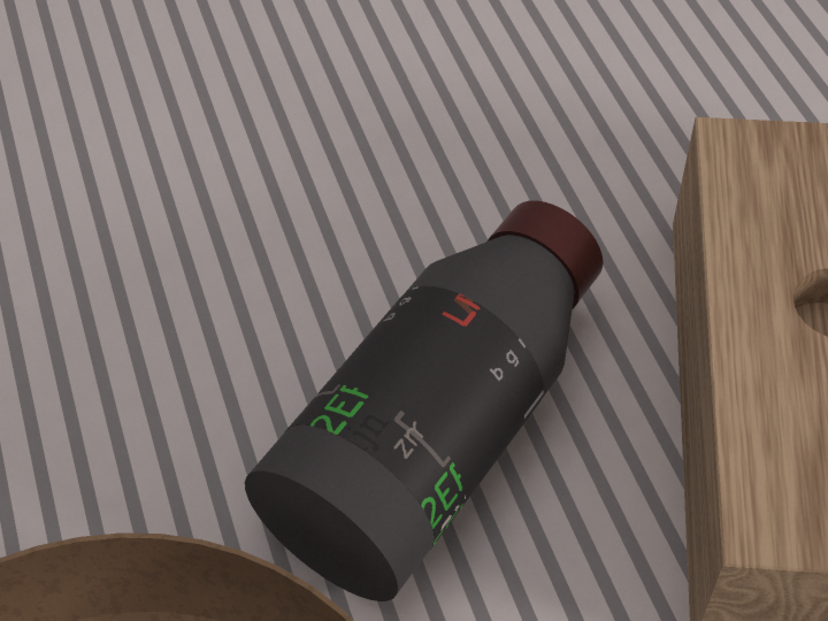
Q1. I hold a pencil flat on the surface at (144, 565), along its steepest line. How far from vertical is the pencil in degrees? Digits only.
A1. 11

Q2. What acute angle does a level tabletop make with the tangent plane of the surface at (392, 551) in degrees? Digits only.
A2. 62

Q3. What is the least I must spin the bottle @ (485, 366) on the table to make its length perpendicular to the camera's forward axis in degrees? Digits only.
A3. 56

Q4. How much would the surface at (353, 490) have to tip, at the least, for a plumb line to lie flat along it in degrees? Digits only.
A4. 72

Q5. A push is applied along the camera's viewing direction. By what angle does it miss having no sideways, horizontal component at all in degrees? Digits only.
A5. 37

